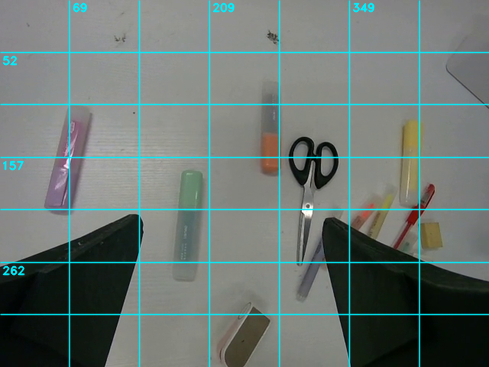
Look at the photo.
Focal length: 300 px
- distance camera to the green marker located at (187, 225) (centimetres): 32
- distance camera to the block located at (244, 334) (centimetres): 29
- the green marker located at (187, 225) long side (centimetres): 12
